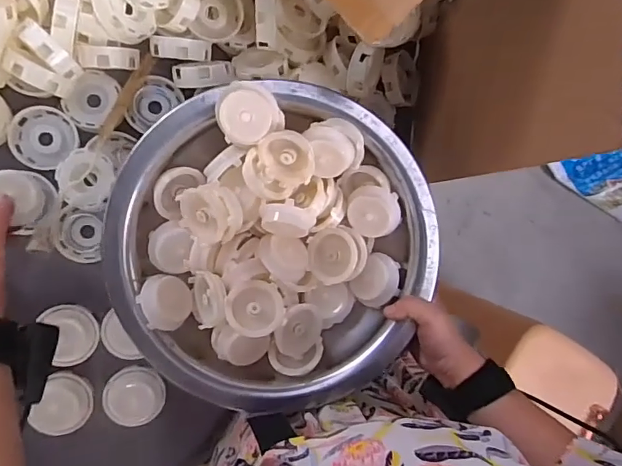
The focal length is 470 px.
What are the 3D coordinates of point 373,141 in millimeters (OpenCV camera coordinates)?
(58, -85, 434)

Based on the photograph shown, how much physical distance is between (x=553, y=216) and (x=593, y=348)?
445mm

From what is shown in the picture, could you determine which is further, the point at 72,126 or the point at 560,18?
the point at 72,126

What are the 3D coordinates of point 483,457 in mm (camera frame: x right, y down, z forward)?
(102, 133, 278)

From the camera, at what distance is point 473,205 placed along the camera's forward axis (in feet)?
4.37

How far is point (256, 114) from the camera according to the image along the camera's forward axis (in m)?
0.39

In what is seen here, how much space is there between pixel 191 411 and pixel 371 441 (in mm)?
372

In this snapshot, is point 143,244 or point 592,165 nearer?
point 143,244

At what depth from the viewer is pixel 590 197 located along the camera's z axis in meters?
1.13

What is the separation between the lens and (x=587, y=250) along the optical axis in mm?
1190

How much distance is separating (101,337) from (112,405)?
0.232ft

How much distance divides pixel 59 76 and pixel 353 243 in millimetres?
310

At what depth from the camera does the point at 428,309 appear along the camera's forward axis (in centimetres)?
42.7

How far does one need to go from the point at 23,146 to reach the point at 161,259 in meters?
0.19

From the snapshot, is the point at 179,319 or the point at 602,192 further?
the point at 602,192

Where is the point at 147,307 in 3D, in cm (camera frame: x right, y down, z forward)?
(-14.5, 6.6, 41.8)

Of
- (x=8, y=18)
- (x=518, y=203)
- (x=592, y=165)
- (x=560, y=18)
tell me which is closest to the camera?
(x=560, y=18)

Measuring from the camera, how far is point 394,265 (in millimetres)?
456

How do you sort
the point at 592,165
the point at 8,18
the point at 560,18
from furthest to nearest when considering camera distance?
the point at 592,165 > the point at 8,18 > the point at 560,18

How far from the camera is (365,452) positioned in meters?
0.29

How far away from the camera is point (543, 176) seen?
3.835ft

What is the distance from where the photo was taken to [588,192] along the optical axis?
3.680 feet

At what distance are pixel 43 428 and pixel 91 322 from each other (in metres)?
0.11
